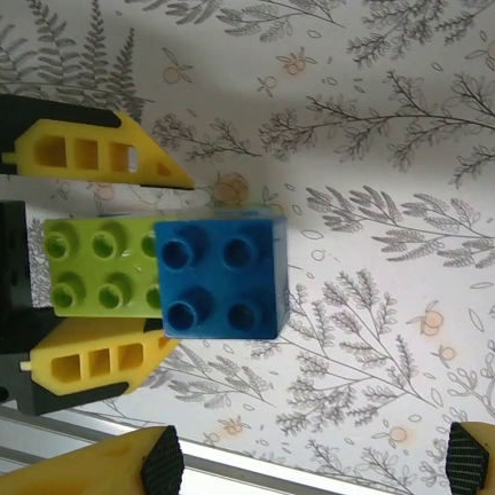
Which direction should a lid resting on the lime brick at (100,269) be shifted in the image to cover the blue brick at (220,275) instead, right or left?
Options: right | left

right

Numbering the items starting from the image's right edge, which gets number 1, the lime brick at (100,269) or the blue brick at (220,275)?
Options: the blue brick | the lime brick

the blue brick

